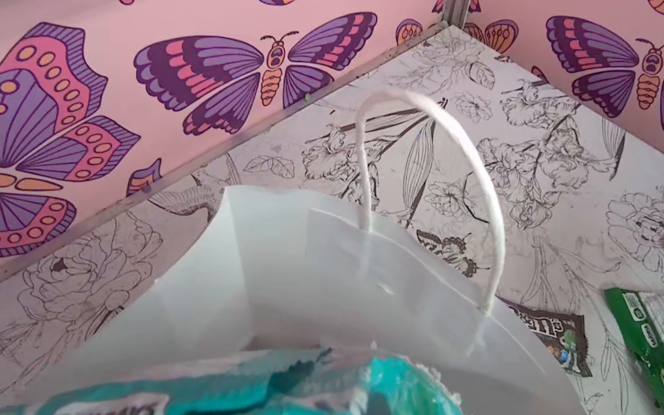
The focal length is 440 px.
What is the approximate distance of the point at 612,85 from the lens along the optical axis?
0.653 m

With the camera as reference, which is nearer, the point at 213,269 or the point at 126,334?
the point at 126,334

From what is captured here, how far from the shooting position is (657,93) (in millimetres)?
607

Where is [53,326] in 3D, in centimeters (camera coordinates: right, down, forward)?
(-27.1, 10.7, 46.2)

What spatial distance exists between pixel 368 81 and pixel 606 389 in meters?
0.482

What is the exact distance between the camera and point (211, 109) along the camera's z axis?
0.579 meters

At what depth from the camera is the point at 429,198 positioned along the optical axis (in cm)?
54.7

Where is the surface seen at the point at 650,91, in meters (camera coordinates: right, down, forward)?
(0.479, -0.163, 0.613)

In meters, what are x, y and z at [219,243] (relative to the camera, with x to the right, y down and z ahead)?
(-0.055, 0.015, 0.225)

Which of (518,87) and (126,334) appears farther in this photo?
(518,87)

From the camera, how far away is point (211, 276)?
0.765 ft

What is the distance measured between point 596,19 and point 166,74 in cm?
61.5

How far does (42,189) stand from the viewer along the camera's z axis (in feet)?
1.627

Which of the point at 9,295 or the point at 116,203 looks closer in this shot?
the point at 9,295

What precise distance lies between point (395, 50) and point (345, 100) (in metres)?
0.166

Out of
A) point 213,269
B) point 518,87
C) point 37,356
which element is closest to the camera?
point 213,269

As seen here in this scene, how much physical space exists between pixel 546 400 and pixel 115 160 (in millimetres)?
504

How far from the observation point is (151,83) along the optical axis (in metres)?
0.503

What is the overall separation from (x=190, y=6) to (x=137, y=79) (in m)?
0.095

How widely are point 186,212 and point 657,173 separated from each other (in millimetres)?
620

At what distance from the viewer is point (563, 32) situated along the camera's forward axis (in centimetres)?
67.2

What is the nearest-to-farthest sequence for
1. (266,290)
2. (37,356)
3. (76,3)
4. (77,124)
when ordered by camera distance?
1. (266,290)
2. (76,3)
3. (37,356)
4. (77,124)

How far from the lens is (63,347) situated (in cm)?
44.9
